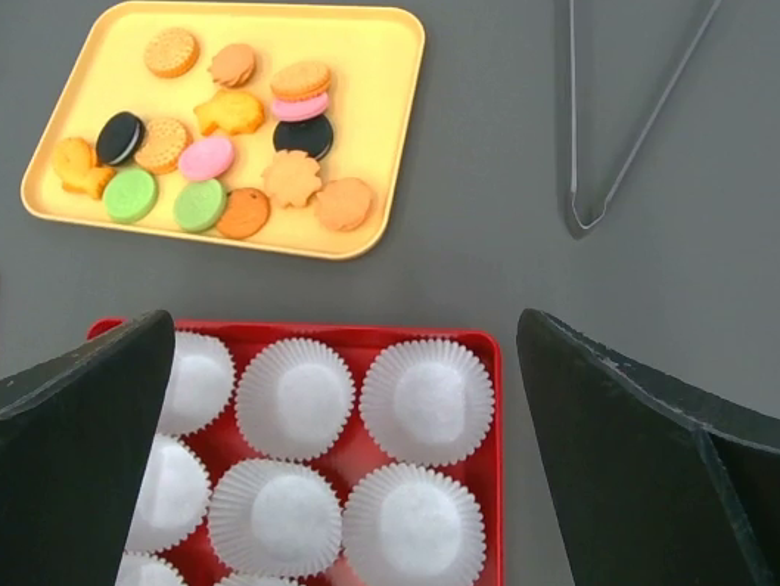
Always grabbing the leftmost remaining item in view, which of the black cookie near x=124, y=132 or the pale orange cookie near x=291, y=179 gets picked second?
Options: the pale orange cookie | the black cookie
=> the pale orange cookie
Sweeping the pale orange cookie near x=291, y=179 away from the black cookie near x=124, y=132 means moving it which way in the image, right or left?
Options: left | right
=> right
